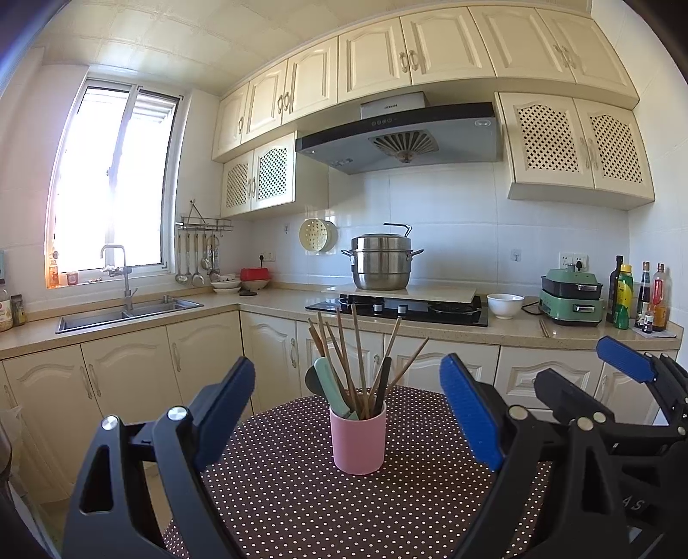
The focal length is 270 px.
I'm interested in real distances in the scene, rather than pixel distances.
The Euclidean distance from the point at [534, 135] to the point at [214, 414] measures 1.253 m.
From the point at [347, 313] to the point at [446, 166] it is 0.947 m.
From the viewpoint of this photo, the point at [214, 414] is 0.079 m away.
The point at [466, 417] lies at roughly 0.083 m from the camera.
